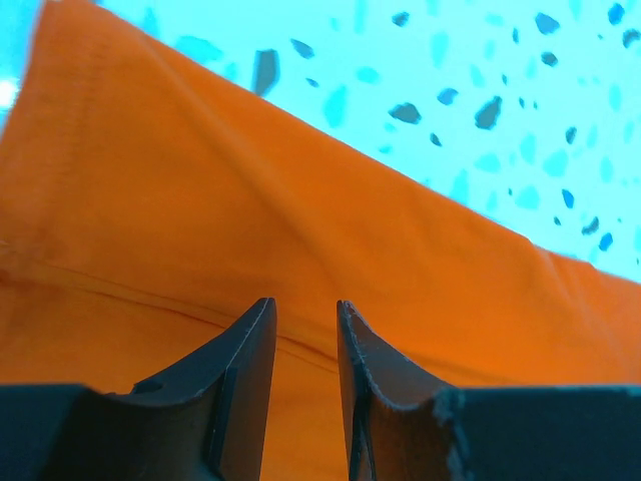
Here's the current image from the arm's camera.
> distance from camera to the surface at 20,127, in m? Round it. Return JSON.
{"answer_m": 0.14}
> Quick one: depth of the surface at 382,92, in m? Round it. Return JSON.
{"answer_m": 0.20}
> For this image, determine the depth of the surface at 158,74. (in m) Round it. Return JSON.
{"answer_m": 0.16}
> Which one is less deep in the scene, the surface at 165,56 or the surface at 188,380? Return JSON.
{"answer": "surface at 188,380"}
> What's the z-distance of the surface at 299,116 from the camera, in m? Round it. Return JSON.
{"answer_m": 0.19}
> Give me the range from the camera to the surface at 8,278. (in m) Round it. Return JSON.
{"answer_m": 0.14}
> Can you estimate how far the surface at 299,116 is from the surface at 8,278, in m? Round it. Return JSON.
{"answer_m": 0.14}
